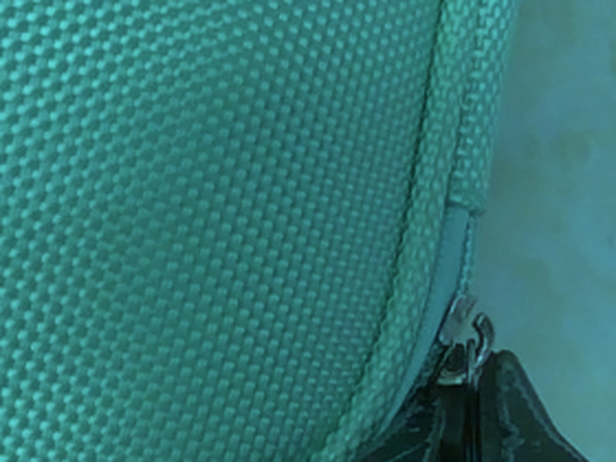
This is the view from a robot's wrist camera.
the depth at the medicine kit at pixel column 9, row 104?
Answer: 11.3 centimeters.
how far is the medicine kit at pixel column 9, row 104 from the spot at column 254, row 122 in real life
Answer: 2.6 centimeters.
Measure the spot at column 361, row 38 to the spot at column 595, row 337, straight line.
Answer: 12.5 centimeters.
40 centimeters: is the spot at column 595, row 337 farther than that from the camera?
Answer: No.
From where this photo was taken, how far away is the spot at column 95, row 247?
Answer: 11.7 centimeters.
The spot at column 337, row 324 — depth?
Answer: 12.5 centimeters.
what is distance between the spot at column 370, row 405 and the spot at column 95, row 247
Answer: 3.9 centimeters.
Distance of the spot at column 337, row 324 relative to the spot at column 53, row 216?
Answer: 3.6 centimeters.
